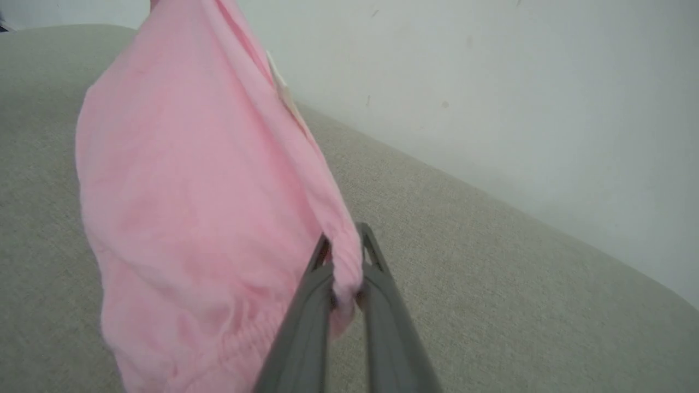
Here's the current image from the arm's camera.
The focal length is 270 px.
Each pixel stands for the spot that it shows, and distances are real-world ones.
Query: What's the length of the vector from the spot at (552, 145) to the spot at (552, 326)? Tell me briefly.
Result: Straight line: 11.2 inches.
Query: If you measured from the camera, would the spot at (552, 326) or the spot at (74, 245) be closer? Tell me briefly.
Result: The spot at (74, 245) is closest.
Query: I need to know which is nearer the camera, the spot at (591, 322) or the spot at (303, 70). Tell me briefly.
Result: The spot at (591, 322) is nearer the lens.
Query: Am I right that the spot at (552, 145) is closer to the camera than the spot at (537, 320), or not? Yes or no?
Result: no
Query: Less than 19 inches from the camera: is that where the spot at (607, 344) is? Yes or no?
Result: yes
Query: how far between the spot at (607, 344) and the spot at (74, 245)
Tell me briefly.
Result: About 15.4 inches, straight-line.
Query: need distance the spot at (303, 70) to the spot at (537, 320)
Tell me briefly.
Result: Just about 20.4 inches.
